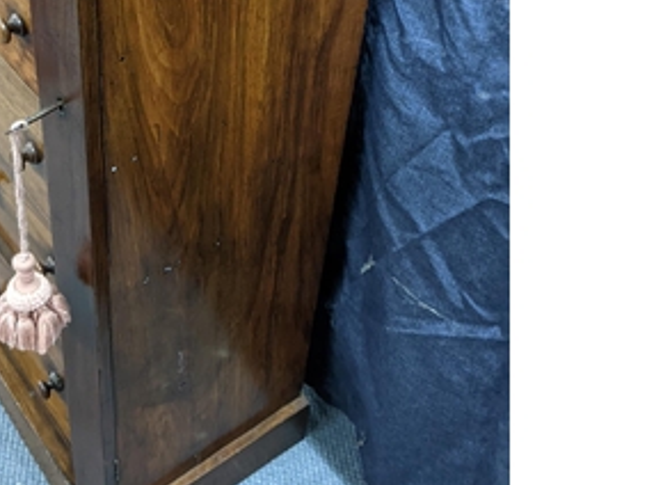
Query: Whats the length of the key tassel near column 28, row 284
In feet, please. Use a full sentence.
Result: The longest measurement of the key tassel near column 28, row 284 is around 0.7 ft.
Query: What's the depth of the drawer front near column 14, row 358 in this frame? In feet, please. Use a full sentence.
Result: The range from the camera to the drawer front near column 14, row 358 is 5.9 ft.
